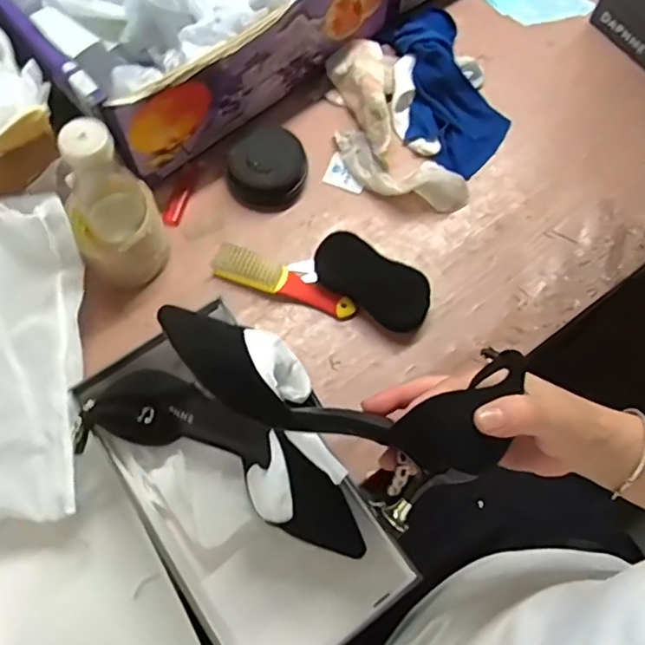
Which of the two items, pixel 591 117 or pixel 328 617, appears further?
pixel 591 117

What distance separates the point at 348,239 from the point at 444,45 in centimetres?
27.7

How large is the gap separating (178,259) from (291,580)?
13.58 inches

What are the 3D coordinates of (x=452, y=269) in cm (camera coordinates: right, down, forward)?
(14.6, -5.9, 67.0)

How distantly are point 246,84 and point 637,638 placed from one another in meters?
0.604

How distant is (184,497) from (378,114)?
1.512 ft

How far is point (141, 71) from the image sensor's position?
0.681 meters

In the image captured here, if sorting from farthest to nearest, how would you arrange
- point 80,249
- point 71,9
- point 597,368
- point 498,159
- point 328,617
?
point 597,368
point 498,159
point 71,9
point 80,249
point 328,617

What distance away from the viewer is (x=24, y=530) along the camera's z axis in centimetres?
54.1

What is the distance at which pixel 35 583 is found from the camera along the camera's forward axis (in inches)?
20.81

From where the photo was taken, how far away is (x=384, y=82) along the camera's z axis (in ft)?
2.348

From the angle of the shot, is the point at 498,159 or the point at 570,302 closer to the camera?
the point at 570,302

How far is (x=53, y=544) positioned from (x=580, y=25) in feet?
2.895

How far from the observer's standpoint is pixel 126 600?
21.15 inches

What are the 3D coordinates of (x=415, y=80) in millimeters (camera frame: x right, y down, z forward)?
(113, -293, 726)

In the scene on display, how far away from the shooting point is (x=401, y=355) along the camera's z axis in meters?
0.627

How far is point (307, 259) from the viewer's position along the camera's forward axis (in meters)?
0.659

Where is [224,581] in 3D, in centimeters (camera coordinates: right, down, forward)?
(-8.8, 23.4, 54.2)

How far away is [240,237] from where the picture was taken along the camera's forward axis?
669mm

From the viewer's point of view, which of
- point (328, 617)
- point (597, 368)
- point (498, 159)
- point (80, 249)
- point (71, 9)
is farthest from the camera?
point (597, 368)

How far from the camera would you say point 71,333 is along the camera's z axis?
0.558 metres

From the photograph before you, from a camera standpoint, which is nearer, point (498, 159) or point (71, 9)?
point (71, 9)

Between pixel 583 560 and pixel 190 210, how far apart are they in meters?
0.519
